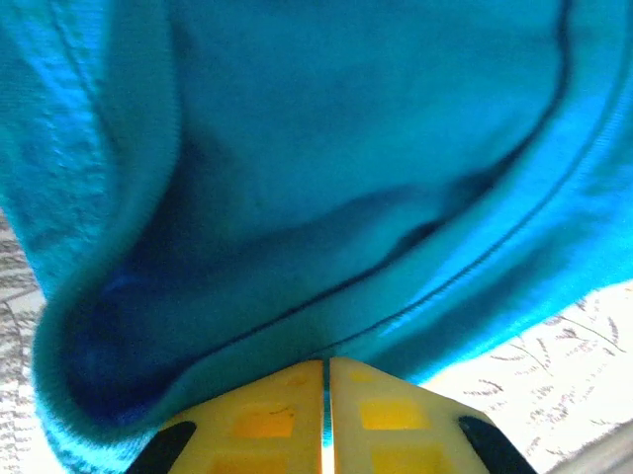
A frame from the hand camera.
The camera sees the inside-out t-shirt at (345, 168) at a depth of 8.8 cm.
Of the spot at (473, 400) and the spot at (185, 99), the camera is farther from the spot at (473, 400).
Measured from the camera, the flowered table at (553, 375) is 18.5 cm away.
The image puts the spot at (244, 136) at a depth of 7.9 cm.
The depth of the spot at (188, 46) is 7.1 cm.
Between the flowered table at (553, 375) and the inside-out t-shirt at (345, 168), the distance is 16.7 cm.
